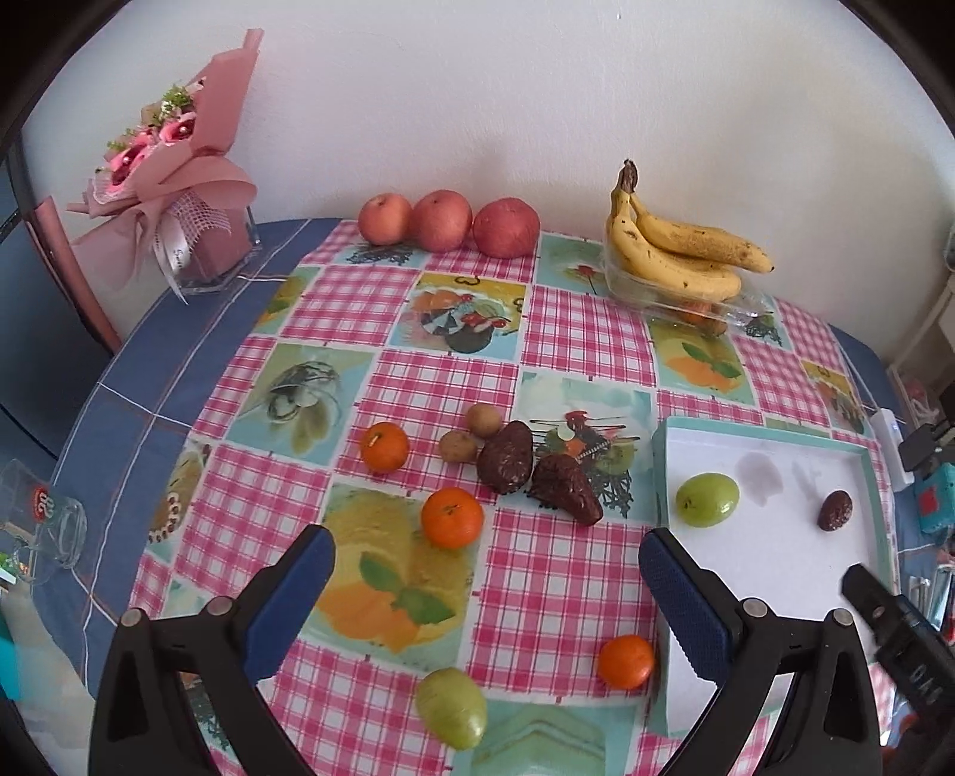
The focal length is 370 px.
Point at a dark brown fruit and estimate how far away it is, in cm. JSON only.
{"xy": [558, 483], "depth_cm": 22.7}
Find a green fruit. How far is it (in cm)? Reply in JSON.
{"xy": [708, 499], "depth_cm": 20.9}
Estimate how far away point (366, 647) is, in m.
0.19
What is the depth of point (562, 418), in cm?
28.3
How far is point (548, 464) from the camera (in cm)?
23.3
